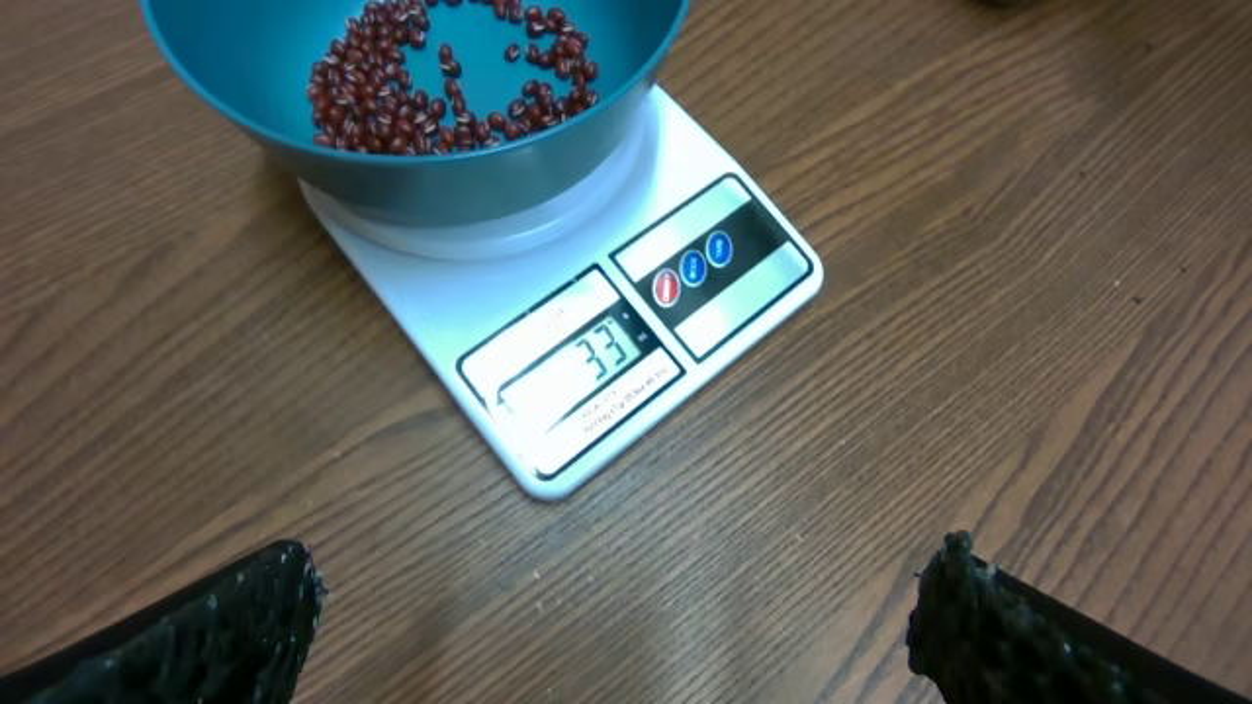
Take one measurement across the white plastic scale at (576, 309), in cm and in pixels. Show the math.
Physical size ≈ 15.0 cm
Edges: (421, 352), (706, 133)
Apparent size = √((706 - 421)² + (352 - 133)²) = 359 px
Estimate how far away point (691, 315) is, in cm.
24.9
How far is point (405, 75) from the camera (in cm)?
24.9
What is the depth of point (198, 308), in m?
0.254
